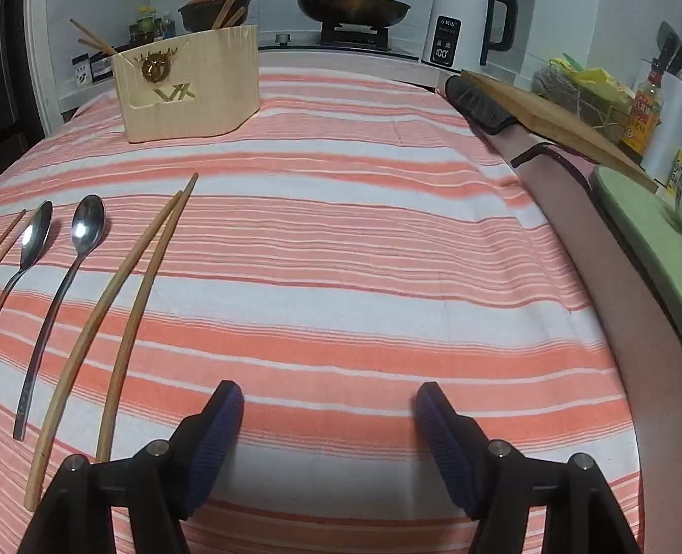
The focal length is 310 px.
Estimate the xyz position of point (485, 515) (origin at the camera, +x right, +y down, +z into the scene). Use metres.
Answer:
(0.034, 0.053, 0.050)

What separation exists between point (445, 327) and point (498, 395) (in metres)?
0.04

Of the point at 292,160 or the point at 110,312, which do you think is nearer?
the point at 110,312

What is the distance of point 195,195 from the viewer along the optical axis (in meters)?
0.22

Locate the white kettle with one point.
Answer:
(466, 20)

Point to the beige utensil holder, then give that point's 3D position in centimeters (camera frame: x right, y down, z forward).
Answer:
(191, 89), at (-15.5, -20.4, 26.2)

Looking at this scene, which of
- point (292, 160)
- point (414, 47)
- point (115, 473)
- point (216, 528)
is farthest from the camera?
point (414, 47)

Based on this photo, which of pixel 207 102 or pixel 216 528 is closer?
pixel 216 528

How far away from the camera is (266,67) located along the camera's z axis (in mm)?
541

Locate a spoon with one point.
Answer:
(56, 300)

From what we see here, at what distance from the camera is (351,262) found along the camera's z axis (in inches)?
6.93

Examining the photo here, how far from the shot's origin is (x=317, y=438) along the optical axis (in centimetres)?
10.9

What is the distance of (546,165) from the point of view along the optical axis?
0.21m

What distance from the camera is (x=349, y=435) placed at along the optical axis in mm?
111

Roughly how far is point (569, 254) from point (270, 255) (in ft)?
0.69

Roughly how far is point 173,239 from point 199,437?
144mm

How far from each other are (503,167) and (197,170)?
0.980ft

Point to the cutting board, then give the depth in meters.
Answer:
(552, 117), 0.259 meters

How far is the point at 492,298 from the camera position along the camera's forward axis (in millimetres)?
164

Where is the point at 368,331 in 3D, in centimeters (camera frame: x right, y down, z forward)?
(1.3, 2.5, 14.5)

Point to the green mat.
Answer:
[680,249]

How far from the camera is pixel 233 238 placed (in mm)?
184
